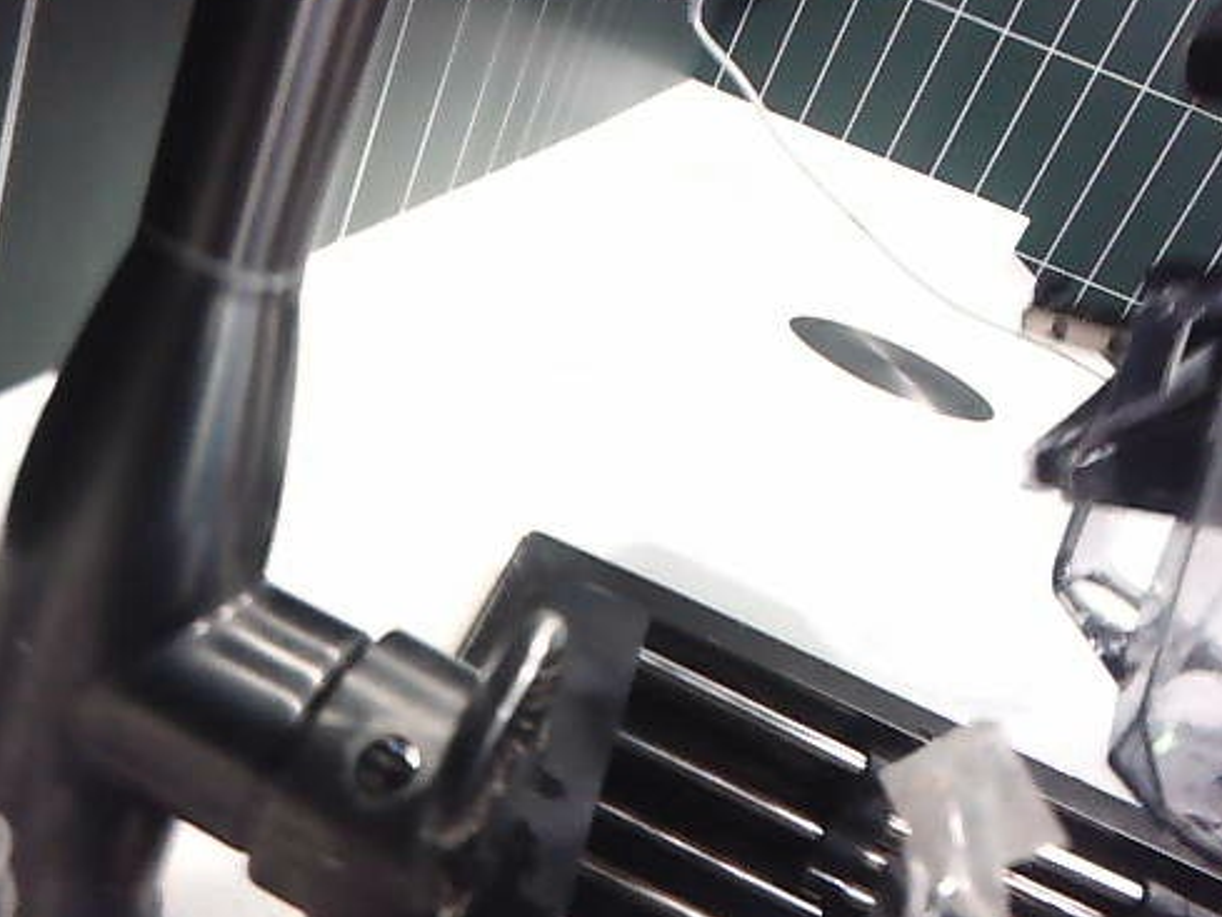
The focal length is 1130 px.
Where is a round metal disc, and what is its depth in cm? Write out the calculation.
Location: (870, 356)
Endpoints: (790, 322), (993, 413)
Apparent size = √((993 - 790)² + (413 - 322)²) = 222 px
True size ≈ 16.7 cm
Distance = focal length · true size / apparent size = 1130 · 16.7 / 222 = 85.0 cm
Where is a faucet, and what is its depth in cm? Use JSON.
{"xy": [148, 690], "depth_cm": 16.8}
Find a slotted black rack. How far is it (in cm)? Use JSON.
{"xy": [743, 830], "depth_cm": 40.2}
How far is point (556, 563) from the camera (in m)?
0.410
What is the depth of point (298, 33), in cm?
14.3
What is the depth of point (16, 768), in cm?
17.7
